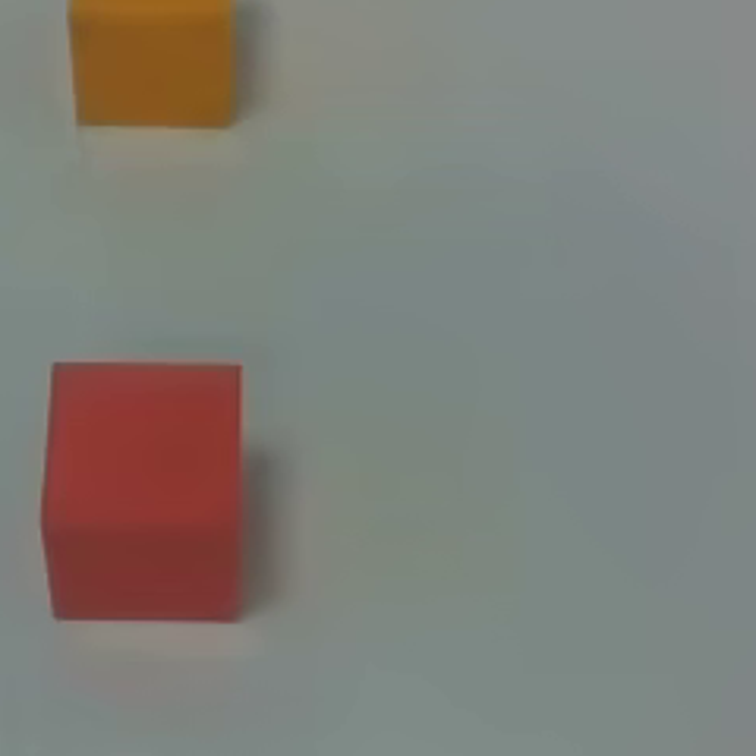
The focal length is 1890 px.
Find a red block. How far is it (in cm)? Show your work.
Position in the image: (140, 508)
Opposite edges: (141, 366), (141, 618)
Apparent size = 618 − 366 = 252 px
True size ≈ 5.5 cm
Depth = focal length × true size ÷ apparent size = 1890 × 5.5 ÷ 252 = 41.2 cm
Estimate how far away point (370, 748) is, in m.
0.40
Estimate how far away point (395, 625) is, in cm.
41.4
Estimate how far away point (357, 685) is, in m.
0.41
